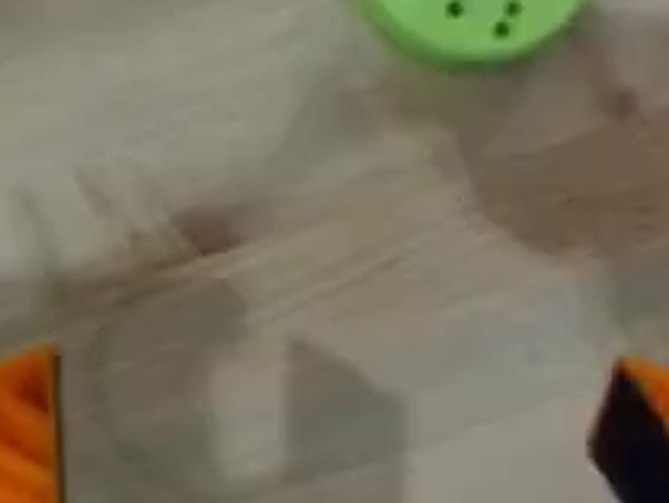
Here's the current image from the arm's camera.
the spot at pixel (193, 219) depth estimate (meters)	0.438
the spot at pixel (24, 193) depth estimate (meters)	0.421
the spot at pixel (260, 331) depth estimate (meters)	0.440
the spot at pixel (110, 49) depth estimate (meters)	0.437
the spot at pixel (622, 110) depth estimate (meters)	0.491
